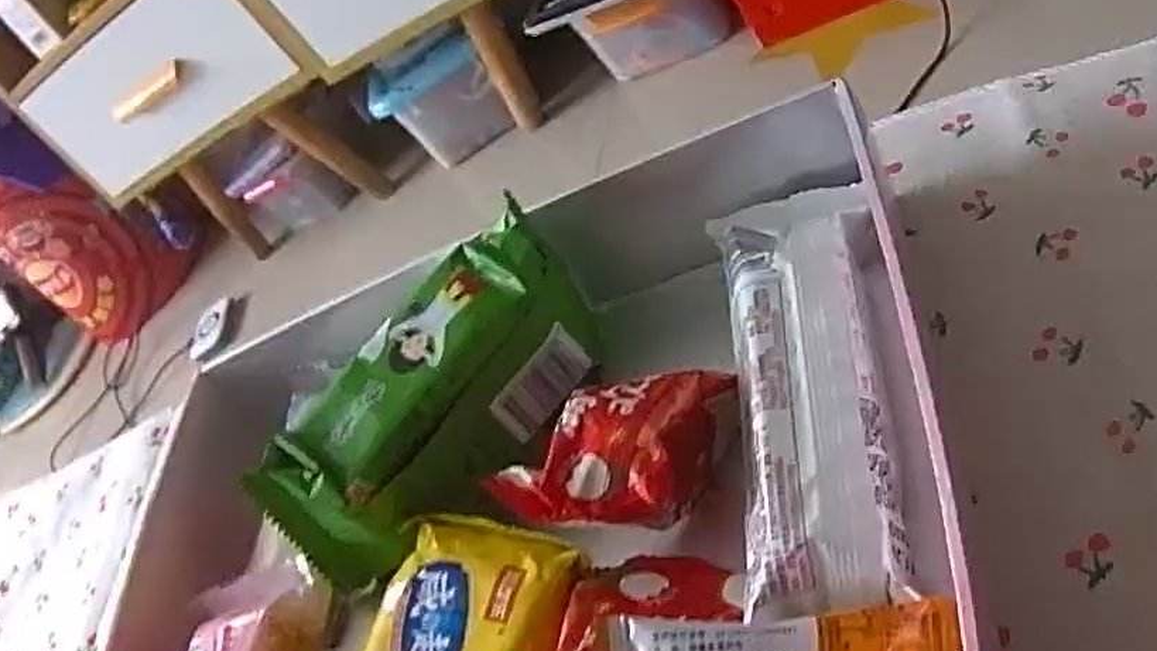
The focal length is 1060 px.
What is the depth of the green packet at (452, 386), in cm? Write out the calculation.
Actual size ≈ 10.9 cm
Edges: (298, 549), (564, 270)
Apparent size = √((564 − 298)² + (549 − 270)²) = 385 px
Depth = focal length × actual size ÷ apparent size = 1060 × 10.9 ÷ 385 = 30.0 cm
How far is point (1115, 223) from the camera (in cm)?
25.3
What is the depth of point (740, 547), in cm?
24.4
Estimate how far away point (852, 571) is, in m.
0.21
